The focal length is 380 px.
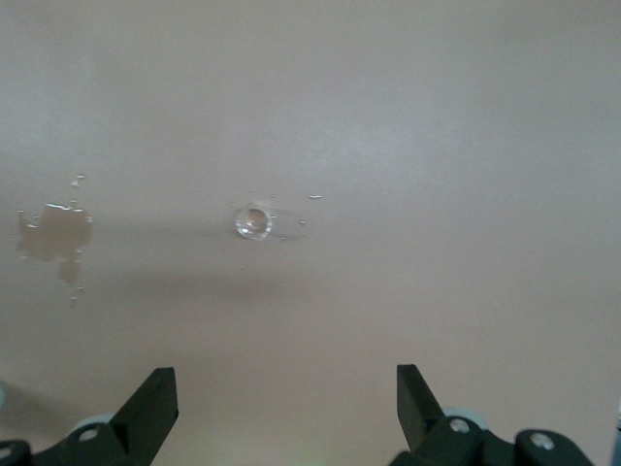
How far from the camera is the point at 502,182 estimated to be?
647 millimetres

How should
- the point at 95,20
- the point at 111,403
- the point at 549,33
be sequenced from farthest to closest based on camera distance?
the point at 111,403 > the point at 549,33 > the point at 95,20

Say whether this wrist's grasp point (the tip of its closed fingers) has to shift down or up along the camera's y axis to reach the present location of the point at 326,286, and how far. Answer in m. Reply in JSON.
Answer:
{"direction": "down", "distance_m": 0.032}

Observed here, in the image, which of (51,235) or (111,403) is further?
(111,403)

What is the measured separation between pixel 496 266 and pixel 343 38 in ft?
1.540

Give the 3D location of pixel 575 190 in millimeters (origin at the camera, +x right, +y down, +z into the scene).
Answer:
(464, -77, 655)

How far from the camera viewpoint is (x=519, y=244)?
665 millimetres

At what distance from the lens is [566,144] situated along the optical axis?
643 millimetres

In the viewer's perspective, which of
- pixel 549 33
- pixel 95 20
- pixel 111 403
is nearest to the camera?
pixel 95 20

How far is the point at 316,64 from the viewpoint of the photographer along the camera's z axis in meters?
0.602

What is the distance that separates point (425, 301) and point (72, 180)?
2.075 ft

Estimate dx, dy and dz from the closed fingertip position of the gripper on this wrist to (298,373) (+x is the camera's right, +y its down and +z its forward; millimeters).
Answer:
(-15, 191, 515)

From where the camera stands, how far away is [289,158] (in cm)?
62.1

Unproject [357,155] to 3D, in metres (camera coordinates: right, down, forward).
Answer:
(0.075, -0.131, 0.627)

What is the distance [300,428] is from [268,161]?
49.0 cm

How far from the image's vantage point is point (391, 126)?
2.045 ft

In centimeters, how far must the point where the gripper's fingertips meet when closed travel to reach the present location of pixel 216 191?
49.9

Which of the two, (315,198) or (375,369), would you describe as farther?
(375,369)

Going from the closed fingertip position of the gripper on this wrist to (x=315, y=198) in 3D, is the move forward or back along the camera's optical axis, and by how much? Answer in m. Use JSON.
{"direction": "forward", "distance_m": 0.470}

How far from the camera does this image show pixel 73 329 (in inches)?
25.34

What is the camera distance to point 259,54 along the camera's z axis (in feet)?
1.949

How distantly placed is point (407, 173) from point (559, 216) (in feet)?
0.945

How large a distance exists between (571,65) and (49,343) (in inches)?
39.81

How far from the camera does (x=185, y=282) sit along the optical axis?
64.2cm

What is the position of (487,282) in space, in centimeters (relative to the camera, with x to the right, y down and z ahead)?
(31.5, 8.7, 67.2)

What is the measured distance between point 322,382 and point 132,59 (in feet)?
2.070

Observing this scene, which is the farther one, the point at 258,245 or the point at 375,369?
the point at 375,369
